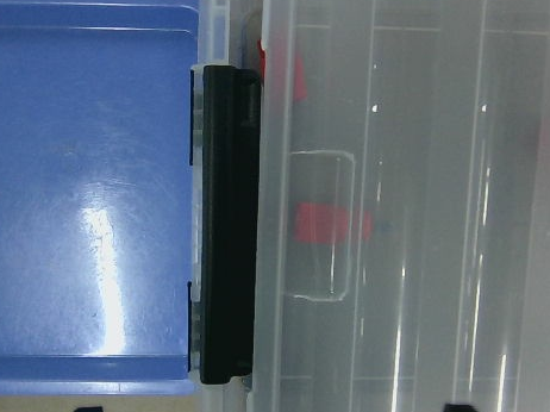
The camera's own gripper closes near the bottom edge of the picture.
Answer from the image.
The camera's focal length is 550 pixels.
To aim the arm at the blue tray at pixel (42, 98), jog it 17 cm left and 12 cm up.
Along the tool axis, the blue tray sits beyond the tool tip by 32 cm.
